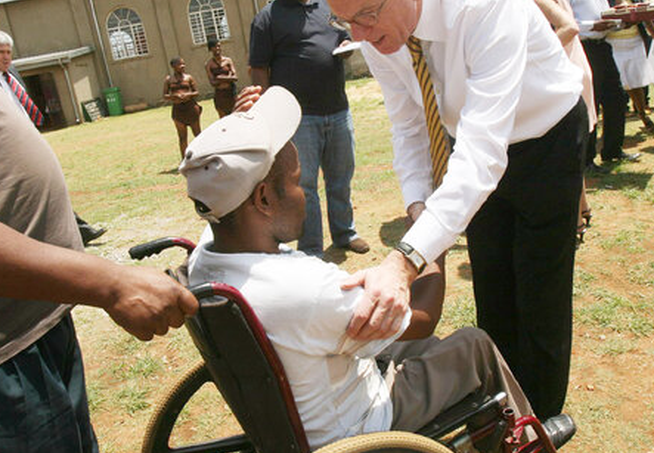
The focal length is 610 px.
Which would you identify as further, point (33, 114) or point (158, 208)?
point (158, 208)

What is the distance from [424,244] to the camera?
6.15 feet

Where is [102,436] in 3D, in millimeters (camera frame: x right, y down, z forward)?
(-1249, 1163, 3406)

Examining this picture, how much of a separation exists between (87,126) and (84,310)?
2025 centimetres

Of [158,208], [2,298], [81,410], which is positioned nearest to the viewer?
[2,298]

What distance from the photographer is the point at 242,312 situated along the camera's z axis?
1.52 metres

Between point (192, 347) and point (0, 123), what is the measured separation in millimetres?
2865

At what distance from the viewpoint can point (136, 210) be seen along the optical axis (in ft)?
26.4

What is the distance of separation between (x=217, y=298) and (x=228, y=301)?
0.03 metres

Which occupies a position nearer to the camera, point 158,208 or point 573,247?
point 573,247

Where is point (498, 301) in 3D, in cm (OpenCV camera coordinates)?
(76, 33, 272)

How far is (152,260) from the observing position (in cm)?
588

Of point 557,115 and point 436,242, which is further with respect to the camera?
point 557,115

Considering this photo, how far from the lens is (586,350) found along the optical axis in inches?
138

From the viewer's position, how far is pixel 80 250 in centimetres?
170

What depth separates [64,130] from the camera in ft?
77.8

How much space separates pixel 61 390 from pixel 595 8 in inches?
268

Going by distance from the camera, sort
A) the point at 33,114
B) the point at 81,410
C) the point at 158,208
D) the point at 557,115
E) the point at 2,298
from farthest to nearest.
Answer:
the point at 158,208, the point at 33,114, the point at 557,115, the point at 81,410, the point at 2,298

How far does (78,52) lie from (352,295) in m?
27.7

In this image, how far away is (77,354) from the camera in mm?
1885

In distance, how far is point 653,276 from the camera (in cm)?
428

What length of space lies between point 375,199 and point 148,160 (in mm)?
6700

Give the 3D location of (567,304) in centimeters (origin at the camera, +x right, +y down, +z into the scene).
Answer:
(98, 32, 249)
